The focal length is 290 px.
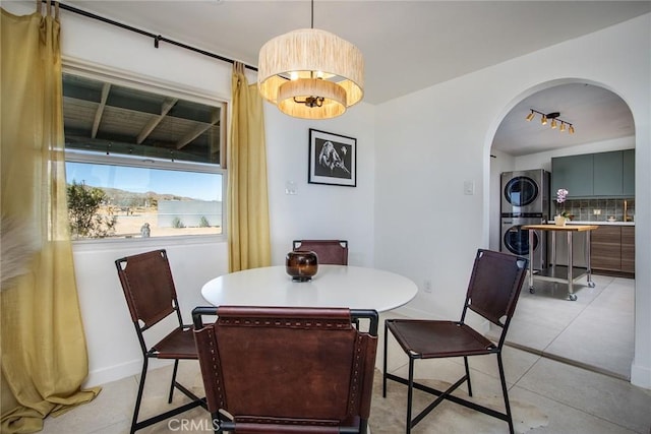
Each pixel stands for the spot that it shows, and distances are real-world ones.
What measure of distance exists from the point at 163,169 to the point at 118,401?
1494mm

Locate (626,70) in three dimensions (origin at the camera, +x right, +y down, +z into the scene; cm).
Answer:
(192, -94, 187)

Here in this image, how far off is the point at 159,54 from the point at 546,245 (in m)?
6.75

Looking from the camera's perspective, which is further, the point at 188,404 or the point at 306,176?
the point at 306,176

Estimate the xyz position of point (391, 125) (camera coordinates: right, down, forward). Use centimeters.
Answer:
(74, -104, 331)

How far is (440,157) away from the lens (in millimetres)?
2855

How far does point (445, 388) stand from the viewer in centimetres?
182

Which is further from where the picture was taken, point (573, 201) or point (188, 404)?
point (573, 201)

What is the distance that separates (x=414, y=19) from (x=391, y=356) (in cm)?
236

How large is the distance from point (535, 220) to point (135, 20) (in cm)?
620

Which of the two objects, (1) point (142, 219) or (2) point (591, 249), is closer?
(1) point (142, 219)

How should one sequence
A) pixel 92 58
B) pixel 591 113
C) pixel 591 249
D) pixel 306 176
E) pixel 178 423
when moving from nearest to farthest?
1. pixel 178 423
2. pixel 92 58
3. pixel 306 176
4. pixel 591 113
5. pixel 591 249

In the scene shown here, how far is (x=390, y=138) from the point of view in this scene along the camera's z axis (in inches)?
131

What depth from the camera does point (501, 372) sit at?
140 centimetres

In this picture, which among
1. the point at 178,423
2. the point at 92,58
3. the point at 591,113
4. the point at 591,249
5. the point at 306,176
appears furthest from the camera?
the point at 591,249

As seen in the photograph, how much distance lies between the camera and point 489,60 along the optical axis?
2.41 meters

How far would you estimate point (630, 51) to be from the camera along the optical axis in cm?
186

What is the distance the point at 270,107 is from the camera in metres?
2.58

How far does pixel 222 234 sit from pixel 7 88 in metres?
1.44

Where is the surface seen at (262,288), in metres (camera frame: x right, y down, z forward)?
(-0.30, 0.35, 1.43)

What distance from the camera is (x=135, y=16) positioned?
188cm

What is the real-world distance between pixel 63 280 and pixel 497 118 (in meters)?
3.28

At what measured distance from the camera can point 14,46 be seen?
1.55 meters
